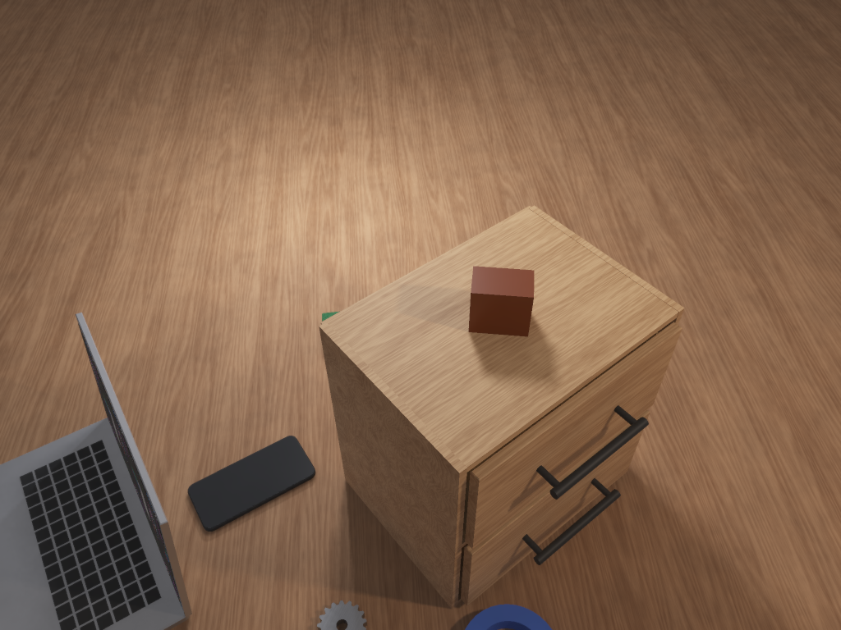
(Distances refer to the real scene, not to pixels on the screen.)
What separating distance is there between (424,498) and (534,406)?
16.0 centimetres

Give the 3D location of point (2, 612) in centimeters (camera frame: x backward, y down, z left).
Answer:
(-85.0, 35.3, 49.5)

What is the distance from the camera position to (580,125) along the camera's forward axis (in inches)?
61.58

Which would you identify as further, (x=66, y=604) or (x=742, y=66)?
(x=742, y=66)

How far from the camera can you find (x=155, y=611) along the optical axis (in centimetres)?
84.9

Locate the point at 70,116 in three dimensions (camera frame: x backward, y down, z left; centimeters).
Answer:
(-161.4, -44.8, 78.9)

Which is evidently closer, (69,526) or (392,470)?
(392,470)

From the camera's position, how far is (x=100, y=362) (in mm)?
848

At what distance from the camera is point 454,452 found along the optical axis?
643mm

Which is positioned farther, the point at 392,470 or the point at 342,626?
the point at 342,626

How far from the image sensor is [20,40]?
73.44 inches

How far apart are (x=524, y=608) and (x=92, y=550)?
0.539 metres

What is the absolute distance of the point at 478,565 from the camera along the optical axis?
2.571 feet

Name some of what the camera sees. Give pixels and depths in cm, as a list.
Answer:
- laptop (87, 531): 91.8 cm

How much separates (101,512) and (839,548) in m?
0.947

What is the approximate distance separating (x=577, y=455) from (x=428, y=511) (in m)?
0.174

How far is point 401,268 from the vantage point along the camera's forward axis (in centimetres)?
126.3

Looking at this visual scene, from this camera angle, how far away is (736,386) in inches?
42.47
